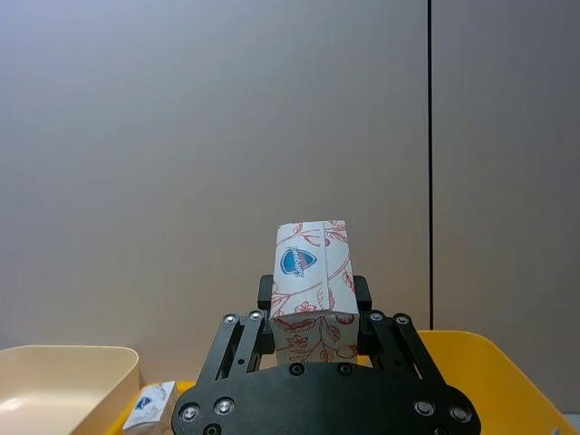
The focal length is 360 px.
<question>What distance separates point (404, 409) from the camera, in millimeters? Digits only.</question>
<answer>107</answer>
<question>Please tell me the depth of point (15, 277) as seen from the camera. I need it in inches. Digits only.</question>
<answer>20.5</answer>
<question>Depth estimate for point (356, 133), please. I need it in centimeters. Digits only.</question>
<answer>42.0</answer>
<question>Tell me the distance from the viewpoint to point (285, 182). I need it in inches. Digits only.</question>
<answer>17.4</answer>
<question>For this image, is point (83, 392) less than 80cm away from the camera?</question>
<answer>yep</answer>
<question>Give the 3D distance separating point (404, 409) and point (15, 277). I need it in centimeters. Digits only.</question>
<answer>60.6</answer>
